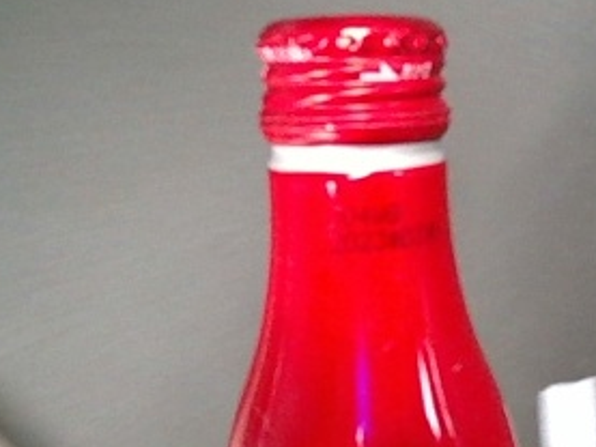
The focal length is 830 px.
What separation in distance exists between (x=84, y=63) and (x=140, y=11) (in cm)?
2.5

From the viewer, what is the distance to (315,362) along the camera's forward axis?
0.12m

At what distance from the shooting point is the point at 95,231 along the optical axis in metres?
0.29

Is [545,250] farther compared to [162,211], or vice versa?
[162,211]

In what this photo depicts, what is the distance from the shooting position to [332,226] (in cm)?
12.0

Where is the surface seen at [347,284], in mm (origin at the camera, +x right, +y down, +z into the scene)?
(7, 9, 120)

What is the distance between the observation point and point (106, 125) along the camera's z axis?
28.3cm

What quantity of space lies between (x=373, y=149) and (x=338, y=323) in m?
0.03

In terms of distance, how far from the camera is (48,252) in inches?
11.63

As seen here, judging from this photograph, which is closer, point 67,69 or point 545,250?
point 545,250

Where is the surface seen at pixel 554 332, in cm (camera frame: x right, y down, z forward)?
(8.2, 3.5, 25.8)

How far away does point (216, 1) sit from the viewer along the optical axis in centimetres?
26.6

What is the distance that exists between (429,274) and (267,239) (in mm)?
166

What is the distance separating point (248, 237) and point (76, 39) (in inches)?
3.25

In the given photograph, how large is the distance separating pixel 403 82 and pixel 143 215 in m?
0.18

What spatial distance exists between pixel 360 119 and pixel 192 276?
0.580 ft

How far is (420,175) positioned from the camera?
0.399 feet

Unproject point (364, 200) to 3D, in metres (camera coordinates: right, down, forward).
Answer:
(0.010, -0.003, 0.119)

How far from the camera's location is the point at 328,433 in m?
0.12

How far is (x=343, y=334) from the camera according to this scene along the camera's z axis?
12.0 centimetres
